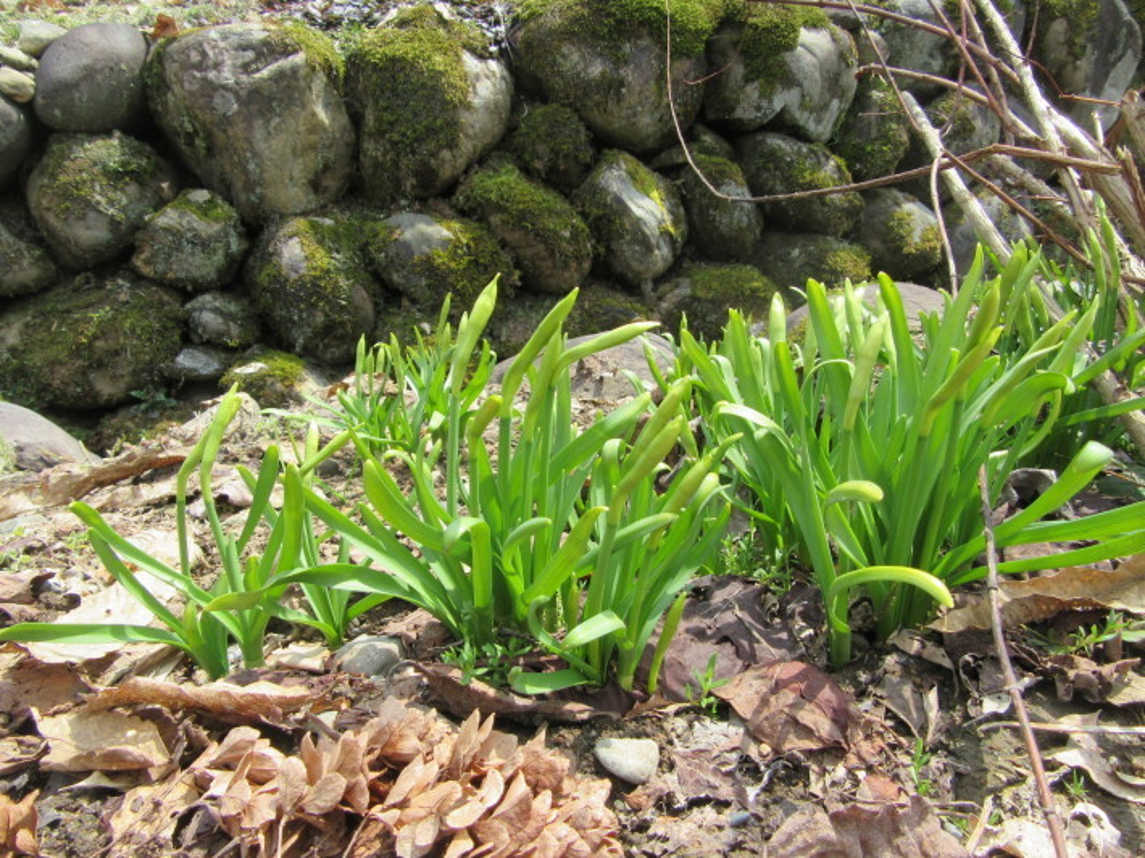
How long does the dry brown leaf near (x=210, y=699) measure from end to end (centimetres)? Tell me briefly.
It comes to about 11.5 centimeters.
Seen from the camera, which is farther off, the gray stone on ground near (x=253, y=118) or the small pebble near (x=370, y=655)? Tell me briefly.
The gray stone on ground, by depth.
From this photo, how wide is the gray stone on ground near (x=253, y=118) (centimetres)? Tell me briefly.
I'd put it at 35.1 centimeters.
